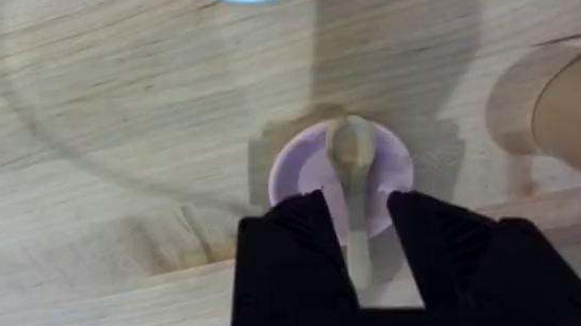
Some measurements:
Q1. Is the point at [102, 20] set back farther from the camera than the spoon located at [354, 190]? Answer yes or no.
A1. no

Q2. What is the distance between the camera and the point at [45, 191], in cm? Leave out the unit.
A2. 21.3

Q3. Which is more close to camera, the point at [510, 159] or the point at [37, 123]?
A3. point at [37, 123]

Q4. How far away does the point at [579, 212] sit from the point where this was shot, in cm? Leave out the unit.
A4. 24.6

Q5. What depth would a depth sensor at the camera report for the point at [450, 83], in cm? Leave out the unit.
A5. 20.4

